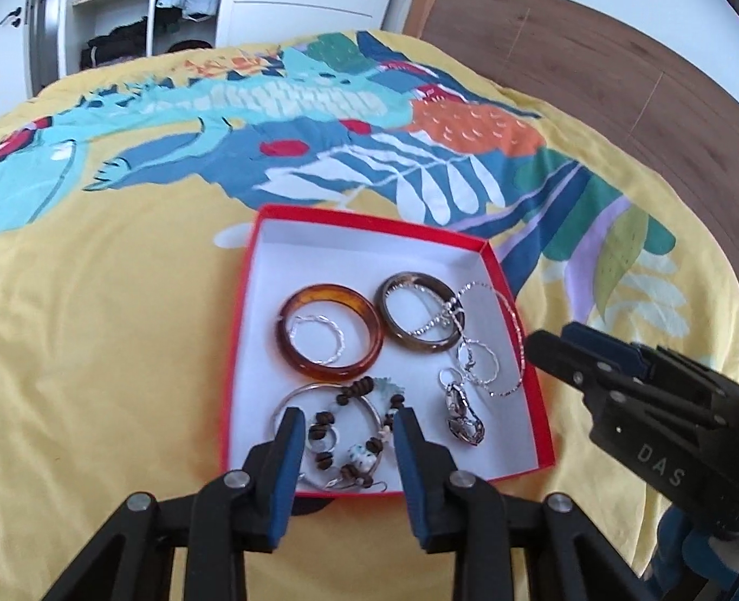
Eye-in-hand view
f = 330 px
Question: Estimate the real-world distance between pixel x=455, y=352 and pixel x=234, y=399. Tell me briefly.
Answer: Estimated: 16.5 cm.

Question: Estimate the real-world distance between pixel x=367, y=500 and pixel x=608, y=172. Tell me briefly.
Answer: Estimated: 53.5 cm.

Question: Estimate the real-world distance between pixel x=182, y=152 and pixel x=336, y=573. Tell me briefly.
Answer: Estimated: 43.6 cm.

